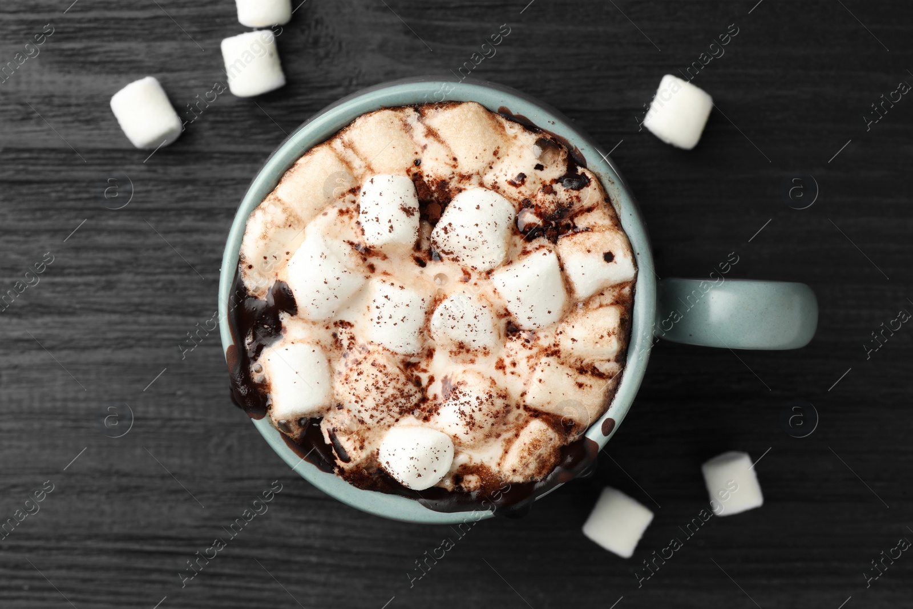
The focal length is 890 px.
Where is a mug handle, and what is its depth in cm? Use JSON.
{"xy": [736, 312], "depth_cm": 18.5}
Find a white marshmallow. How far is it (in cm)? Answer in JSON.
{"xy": [322, 277], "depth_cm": 18.1}
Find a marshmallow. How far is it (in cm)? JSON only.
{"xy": [475, 229], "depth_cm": 18.1}
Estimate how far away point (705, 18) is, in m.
0.249
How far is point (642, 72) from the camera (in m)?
0.249
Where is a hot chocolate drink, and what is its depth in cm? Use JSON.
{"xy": [433, 305], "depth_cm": 18.8}
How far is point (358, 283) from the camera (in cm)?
18.5
